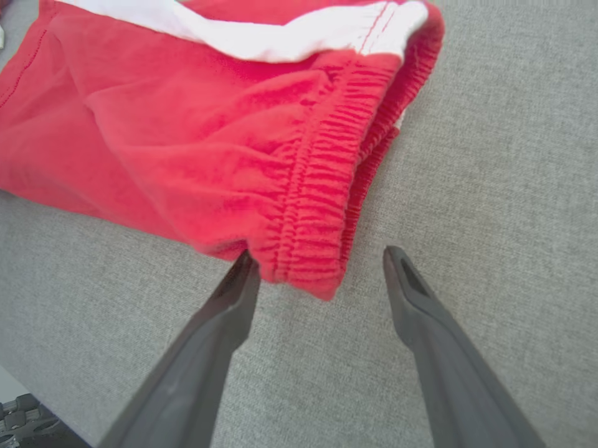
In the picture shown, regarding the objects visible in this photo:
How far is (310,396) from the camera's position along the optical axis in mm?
116

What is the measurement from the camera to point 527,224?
107 mm

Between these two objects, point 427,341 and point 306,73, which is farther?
point 306,73

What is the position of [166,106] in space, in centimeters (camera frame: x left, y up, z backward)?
(6.1, 5.5, -14.7)

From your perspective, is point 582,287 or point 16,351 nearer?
point 582,287

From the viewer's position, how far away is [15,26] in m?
0.30

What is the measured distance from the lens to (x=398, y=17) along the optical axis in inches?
3.56

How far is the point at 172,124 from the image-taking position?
0.14 meters

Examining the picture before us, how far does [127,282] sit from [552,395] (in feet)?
0.60

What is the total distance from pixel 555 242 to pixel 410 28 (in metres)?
0.09

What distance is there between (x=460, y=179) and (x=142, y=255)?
0.499ft

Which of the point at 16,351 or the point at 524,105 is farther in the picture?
the point at 16,351

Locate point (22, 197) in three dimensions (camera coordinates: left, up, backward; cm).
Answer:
(16.9, 1.6, -19.9)

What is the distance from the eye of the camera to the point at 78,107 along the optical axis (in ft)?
0.58

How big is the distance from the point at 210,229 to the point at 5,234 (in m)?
0.18

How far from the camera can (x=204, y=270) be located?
0.474 feet

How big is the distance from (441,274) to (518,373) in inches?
1.63

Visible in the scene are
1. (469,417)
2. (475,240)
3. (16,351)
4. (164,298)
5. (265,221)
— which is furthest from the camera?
(16,351)

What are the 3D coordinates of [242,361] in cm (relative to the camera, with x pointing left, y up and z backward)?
(2.3, -5.7, -12.9)

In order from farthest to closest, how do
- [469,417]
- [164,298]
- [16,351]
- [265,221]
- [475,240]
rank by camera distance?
[16,351] > [164,298] > [475,240] > [265,221] > [469,417]

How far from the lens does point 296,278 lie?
88 millimetres

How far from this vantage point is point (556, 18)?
137 millimetres

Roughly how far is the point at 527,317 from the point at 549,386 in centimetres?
2.3
